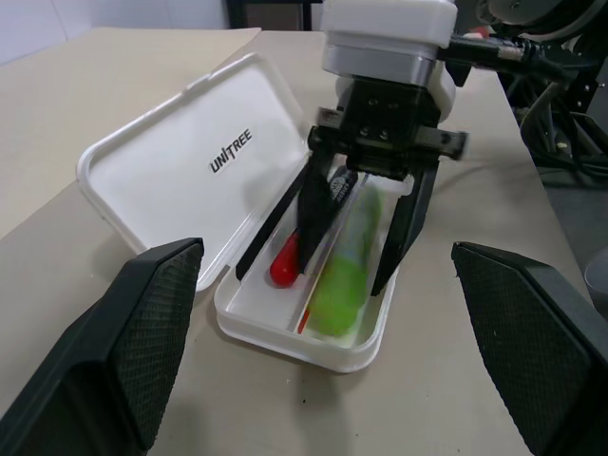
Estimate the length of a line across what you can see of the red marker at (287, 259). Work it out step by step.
Actual span ≈ 1.4 cm
Endpoints: (275, 259), (298, 259)
Apparent span = 298 - 275 = 23 px
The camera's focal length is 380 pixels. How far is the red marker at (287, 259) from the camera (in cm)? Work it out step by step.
Depth = focal length × actual span / apparent span = 380 × 1.4 / 23 = 23.1 cm
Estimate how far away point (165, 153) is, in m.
0.207
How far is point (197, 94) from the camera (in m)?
0.223
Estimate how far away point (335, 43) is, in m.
0.159
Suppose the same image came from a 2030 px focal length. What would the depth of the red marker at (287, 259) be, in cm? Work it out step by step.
Depth = focal length × actual span / apparent span = 2030 × 1.4 / 23 = 123.6 cm
